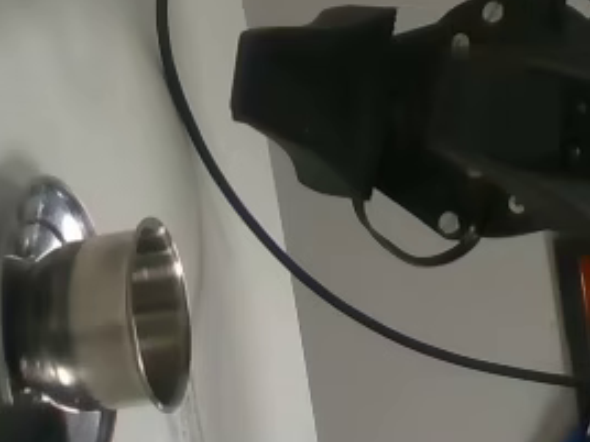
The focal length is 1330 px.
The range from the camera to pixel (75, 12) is 0.475m.
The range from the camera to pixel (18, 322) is 0.373m.
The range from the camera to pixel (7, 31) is 0.410m.
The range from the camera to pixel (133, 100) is 0.527m.
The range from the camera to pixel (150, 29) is 0.564m.
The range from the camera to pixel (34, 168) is 0.417m.
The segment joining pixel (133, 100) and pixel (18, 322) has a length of 0.171m.
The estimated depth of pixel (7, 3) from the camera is 0.413m.
